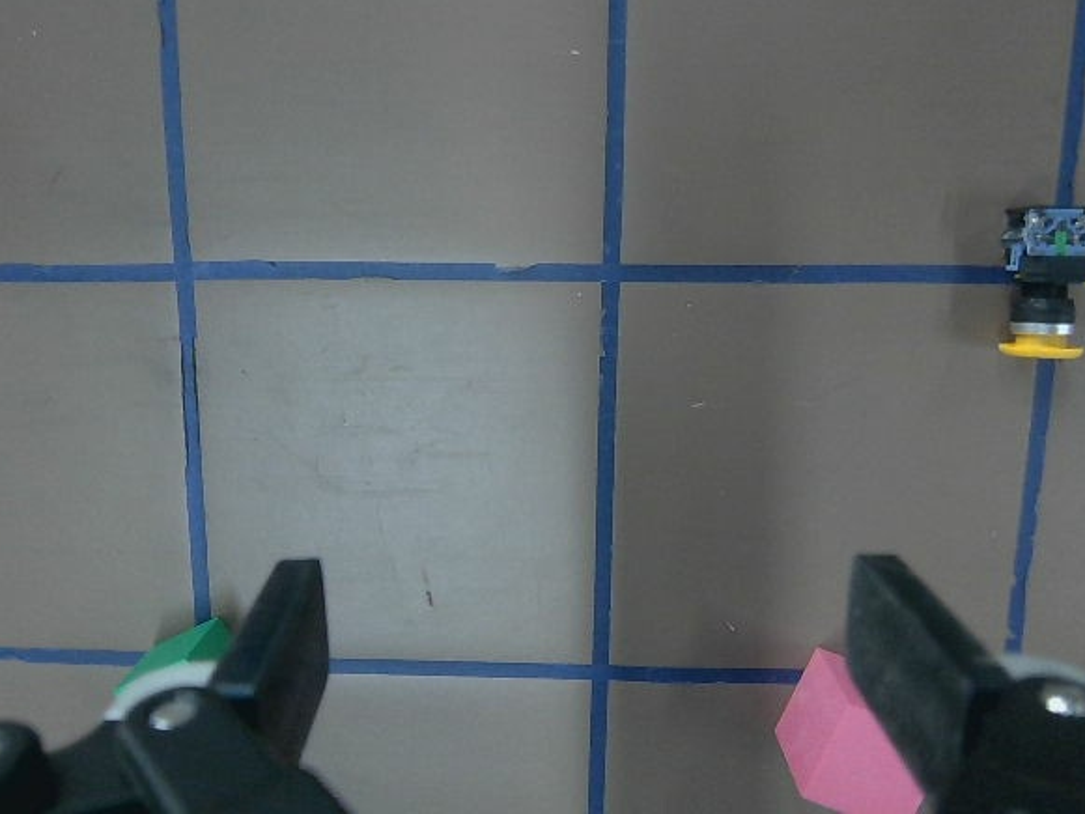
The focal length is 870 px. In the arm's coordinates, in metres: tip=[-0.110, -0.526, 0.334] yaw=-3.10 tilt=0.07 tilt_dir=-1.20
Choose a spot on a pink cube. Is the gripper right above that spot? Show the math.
Pink cube: at (846, 766)
Where the gripper would land: (571, 348)
Offset right in the picture ≈ 0.140 m
Offset up in the picture ≈ -0.212 m
Picture right, in the arm's axes = (cos(yaw), sin(yaw)) = (cos(-3.10), sin(-3.10)) = (-0.999, -0.042)
Picture up, in the arm's axes = (-sin(yaw), cos(yaw)) = (0.042, -0.999)
Move = offset right × picture right + offset up × picture up = 0.140 × (-0.999, -0.042) + (-0.212) × (0.042, -0.999) = (-0.149, 0.206) m
New position = tip + move = (-0.110, -0.526) + (-0.149, 0.206) = (-0.259, -0.320) m
Length of the move = √((-0.149)² + 0.206²) = 0.254 m
Lined up (within 0.02 m)? 0.254 ≥ 0.02, so no
